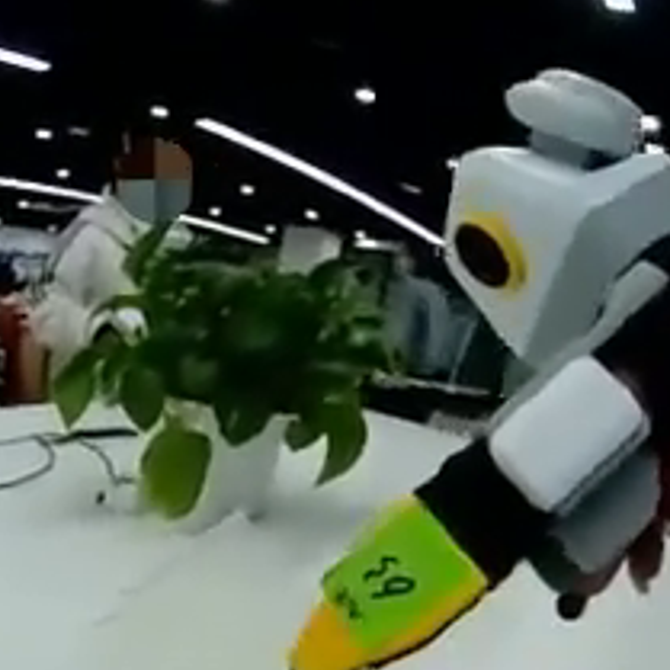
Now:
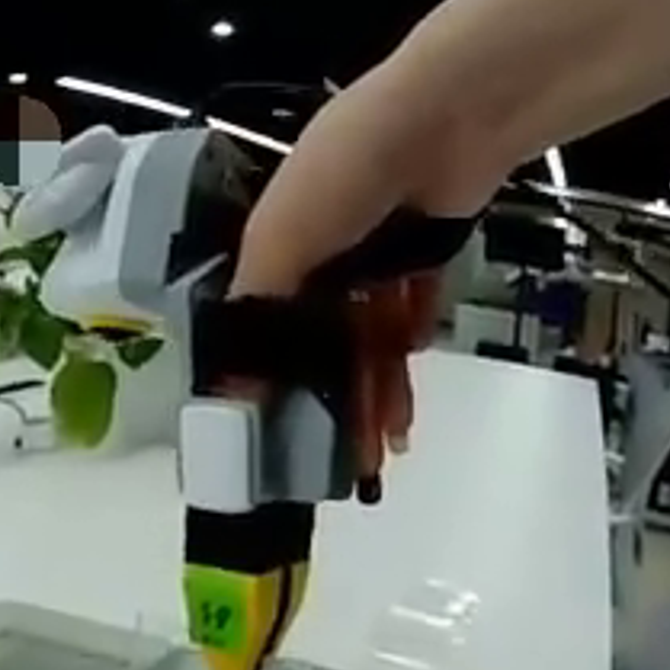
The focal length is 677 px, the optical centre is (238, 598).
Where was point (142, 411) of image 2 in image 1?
[234, 490]
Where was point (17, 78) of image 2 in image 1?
[158, 112]
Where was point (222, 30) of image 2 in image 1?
[364, 96]
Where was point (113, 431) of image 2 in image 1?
[201, 506]
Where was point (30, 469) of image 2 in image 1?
[107, 531]
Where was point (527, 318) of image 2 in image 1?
hidden
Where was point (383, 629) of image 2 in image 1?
out of view
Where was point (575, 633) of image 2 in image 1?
out of view
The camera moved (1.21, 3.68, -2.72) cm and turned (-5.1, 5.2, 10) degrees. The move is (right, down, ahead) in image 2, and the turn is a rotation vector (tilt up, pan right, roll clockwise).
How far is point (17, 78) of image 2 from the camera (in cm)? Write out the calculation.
In image 1: (158, 112)
Lens distortion: too large to triangulate
Depth: about 373.6 cm
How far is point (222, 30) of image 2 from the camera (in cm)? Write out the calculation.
In image 1: (364, 96)
Lens distortion: too large to triangulate
Depth: about 335.8 cm
